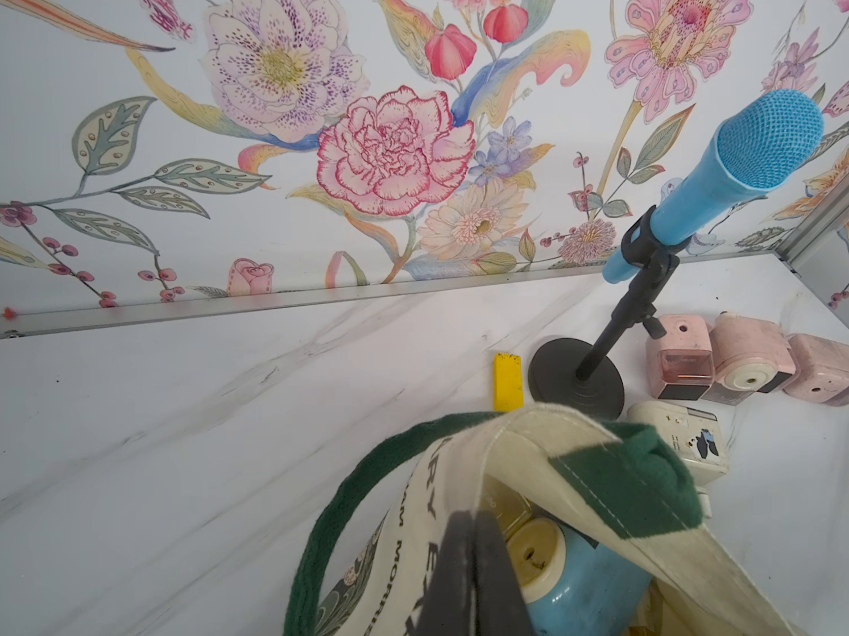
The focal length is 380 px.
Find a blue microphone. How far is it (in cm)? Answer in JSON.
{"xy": [762, 144], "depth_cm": 21.2}
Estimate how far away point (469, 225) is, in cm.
47.0
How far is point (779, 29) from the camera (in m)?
0.40
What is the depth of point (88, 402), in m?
0.34
